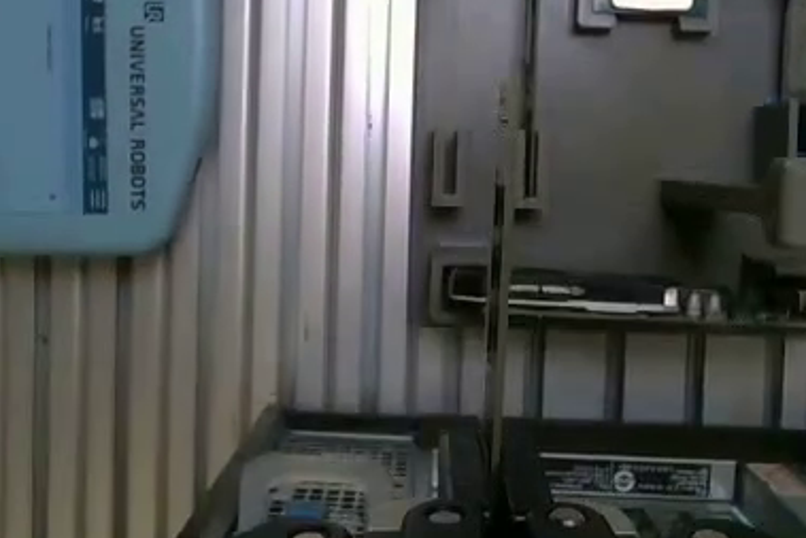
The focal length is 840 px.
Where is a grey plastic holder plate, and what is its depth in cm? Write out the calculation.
Location: (643, 101)
Opposite edges: (415, 94), (751, 106)
Apparent span = √((751 − 415)² + (106 − 94)²) = 336 px
Actual span ≈ 15.9 cm
Depth = focal length × actual span / apparent span = 840 × 15.9 / 336 = 39.8 cm
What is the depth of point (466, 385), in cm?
40.4
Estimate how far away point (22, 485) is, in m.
0.404
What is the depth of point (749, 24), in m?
0.394
